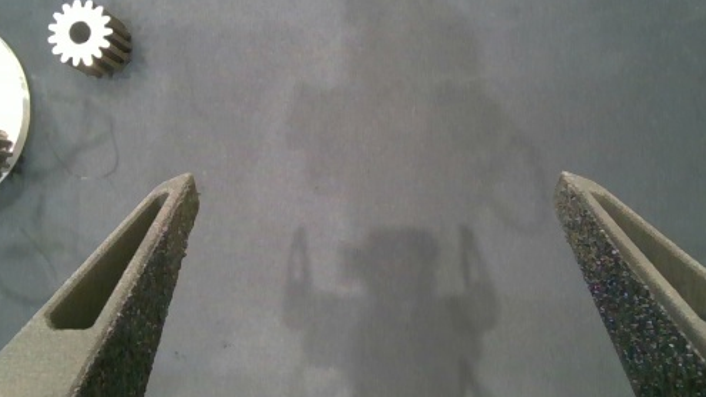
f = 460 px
Measured from the camera, the surface at [36, 233] is 30 centimetres away.
The z-distance from the camera to the surface at [330, 147] is 30 centimetres.
Looking through the camera, the surface at [521, 350] is about 29 centimetres away.
Relative to the camera, the surface at [174, 343] sits at a depth of 30 centimetres.
